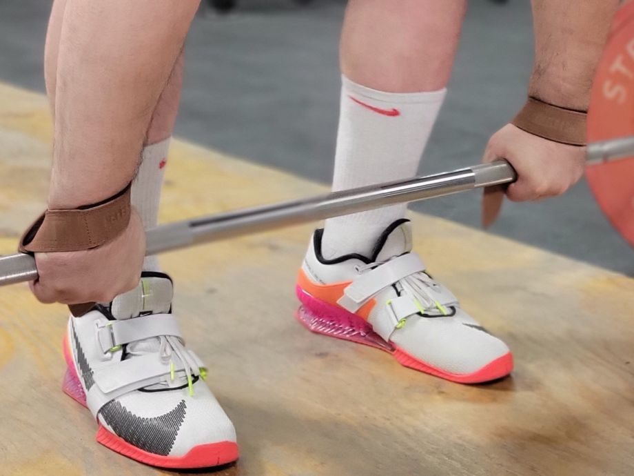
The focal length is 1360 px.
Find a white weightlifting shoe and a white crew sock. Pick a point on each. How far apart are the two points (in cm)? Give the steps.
White weightlifting shoe: pixel (397, 310), depth ≈ 160.8 cm
White crew sock: pixel (375, 156), depth ≈ 160.2 cm
Offset across the image ≈ 18.3 cm
Depth offset = 160.8 − 160.2 = 0.6 cm
Distance = √(offset across the image² + depth offset²) = √(18.3² + 0.6²) = 18.3 cm
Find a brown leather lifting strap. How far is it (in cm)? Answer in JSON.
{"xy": [78, 231], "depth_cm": 122.4}
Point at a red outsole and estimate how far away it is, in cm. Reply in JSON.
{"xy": [365, 336], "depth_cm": 167.2}
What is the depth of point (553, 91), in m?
1.47
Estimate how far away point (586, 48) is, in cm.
145.1
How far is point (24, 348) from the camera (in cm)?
161.7
